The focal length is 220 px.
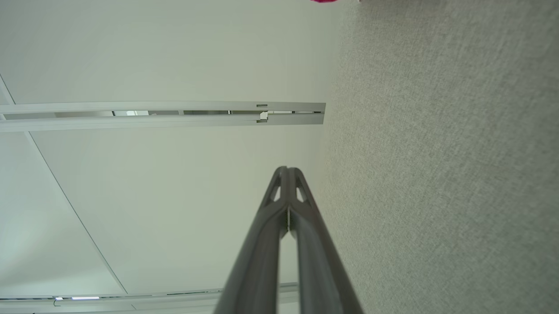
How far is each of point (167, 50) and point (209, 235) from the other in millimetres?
712

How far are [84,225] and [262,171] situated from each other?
29.82 inches

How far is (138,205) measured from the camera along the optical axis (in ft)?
2.730

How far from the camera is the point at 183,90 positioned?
667mm

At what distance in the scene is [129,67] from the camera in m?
0.619

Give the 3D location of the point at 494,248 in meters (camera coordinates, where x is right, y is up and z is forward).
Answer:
(0.117, -0.050, 0.114)

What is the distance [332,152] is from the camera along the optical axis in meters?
0.355

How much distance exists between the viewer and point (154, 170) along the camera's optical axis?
76.4cm

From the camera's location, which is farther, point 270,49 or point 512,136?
point 270,49

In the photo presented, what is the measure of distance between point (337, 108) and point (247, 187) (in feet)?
1.899

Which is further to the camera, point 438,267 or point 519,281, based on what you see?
point 438,267

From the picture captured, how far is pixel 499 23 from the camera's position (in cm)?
10.3

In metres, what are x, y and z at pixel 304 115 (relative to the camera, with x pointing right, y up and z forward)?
(0.085, 0.139, 0.732)

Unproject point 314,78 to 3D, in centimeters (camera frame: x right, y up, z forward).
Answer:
(11.1, 24.4, 68.2)

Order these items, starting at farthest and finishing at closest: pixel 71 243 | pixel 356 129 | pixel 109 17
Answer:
pixel 71 243
pixel 109 17
pixel 356 129

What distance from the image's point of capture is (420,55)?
15.8 centimetres

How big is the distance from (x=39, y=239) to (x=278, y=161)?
109.0 cm

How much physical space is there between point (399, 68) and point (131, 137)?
0.772m

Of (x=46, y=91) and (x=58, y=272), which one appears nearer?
(x=46, y=91)

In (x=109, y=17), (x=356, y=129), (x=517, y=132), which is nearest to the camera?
(x=517, y=132)

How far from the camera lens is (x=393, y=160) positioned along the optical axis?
0.193 m

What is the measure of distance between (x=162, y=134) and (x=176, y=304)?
979mm

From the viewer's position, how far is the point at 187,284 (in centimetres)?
109.7
